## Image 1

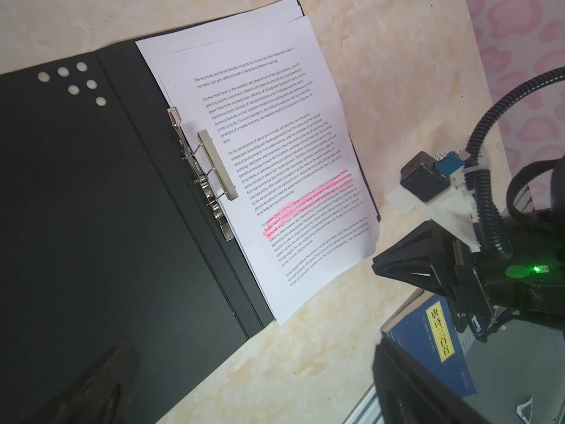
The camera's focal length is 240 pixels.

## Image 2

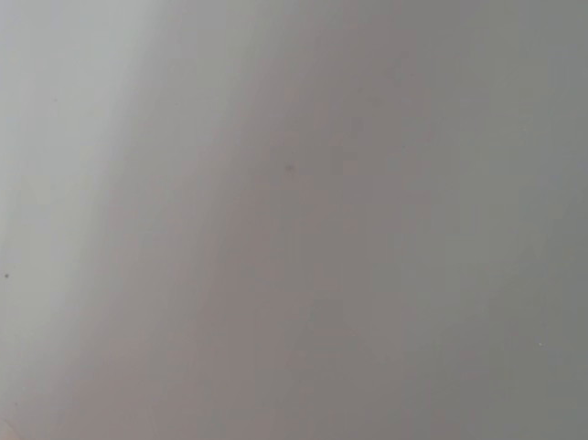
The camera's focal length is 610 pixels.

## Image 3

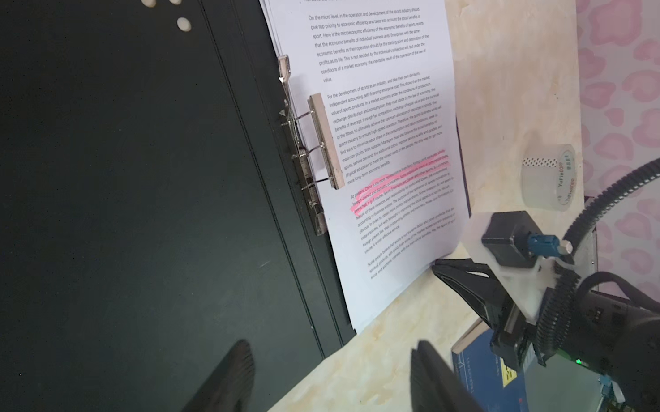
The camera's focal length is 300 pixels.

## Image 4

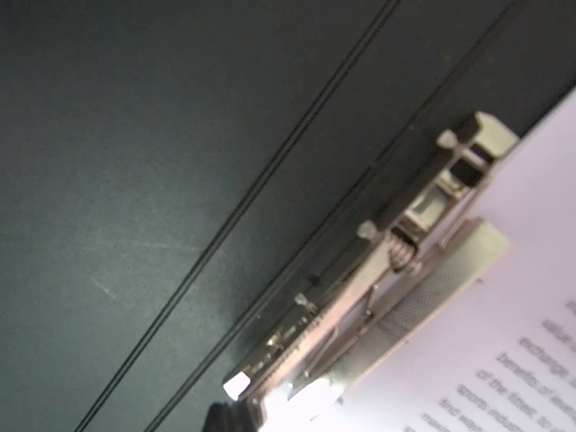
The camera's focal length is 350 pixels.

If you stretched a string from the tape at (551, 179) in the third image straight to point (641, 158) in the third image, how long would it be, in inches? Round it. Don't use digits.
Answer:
fourteen inches
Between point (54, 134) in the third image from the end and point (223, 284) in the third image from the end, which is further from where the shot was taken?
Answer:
point (54, 134) in the third image from the end
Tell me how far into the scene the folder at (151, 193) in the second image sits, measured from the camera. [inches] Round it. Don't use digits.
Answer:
four inches
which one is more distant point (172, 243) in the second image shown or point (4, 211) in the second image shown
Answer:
point (4, 211) in the second image shown
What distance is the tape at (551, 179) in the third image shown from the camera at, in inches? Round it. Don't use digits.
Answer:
seventeen inches
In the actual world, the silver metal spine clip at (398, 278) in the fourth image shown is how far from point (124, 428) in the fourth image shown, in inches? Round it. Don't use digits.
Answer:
four inches
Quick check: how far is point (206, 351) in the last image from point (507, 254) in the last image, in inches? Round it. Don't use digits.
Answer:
three inches
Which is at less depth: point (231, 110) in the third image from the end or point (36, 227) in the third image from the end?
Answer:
point (231, 110) in the third image from the end
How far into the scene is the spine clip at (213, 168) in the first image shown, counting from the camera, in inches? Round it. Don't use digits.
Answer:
nine inches
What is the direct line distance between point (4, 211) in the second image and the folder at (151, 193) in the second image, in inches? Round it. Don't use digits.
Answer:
two inches
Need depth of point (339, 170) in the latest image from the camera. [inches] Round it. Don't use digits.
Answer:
four inches
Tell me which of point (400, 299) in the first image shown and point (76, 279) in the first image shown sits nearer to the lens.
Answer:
point (76, 279) in the first image shown
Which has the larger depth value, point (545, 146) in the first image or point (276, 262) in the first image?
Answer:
point (545, 146) in the first image
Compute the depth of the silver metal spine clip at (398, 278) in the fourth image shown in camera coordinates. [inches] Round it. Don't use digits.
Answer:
four inches
